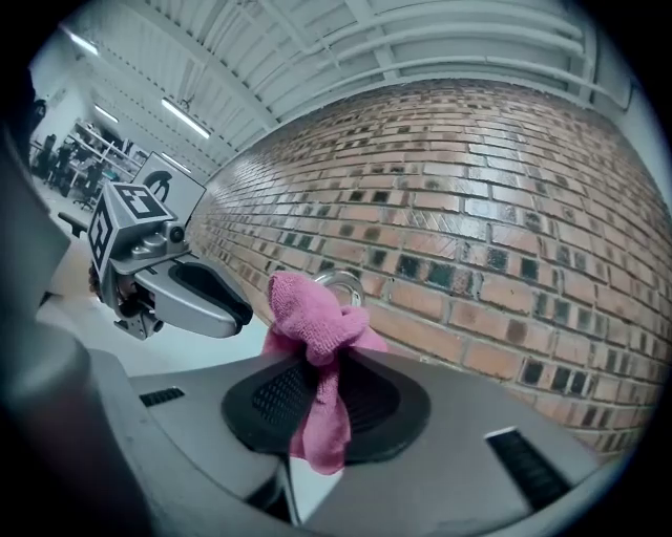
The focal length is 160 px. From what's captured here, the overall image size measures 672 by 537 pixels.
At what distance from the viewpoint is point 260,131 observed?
6.798ft

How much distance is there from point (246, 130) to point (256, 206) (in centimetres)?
267.4

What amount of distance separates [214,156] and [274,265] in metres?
4.631

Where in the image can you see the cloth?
(314, 321)

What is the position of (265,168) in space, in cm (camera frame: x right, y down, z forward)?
(-48.5, -71.2, 99.9)

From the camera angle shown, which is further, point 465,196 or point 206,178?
point 206,178

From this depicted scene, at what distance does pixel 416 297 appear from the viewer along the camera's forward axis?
0.952ft

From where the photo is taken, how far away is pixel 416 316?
278 millimetres

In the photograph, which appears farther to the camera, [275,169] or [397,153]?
[275,169]

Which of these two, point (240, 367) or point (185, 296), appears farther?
point (185, 296)

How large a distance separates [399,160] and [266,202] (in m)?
0.640

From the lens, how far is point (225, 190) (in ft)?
4.785

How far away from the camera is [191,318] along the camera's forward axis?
3.92 inches

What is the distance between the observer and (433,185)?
347 mm

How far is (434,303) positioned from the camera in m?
0.269

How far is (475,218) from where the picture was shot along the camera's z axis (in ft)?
0.890

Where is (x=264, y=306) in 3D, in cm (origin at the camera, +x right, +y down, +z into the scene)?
(-22.4, 13.6, 49.3)

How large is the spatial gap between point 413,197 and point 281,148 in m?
1.134
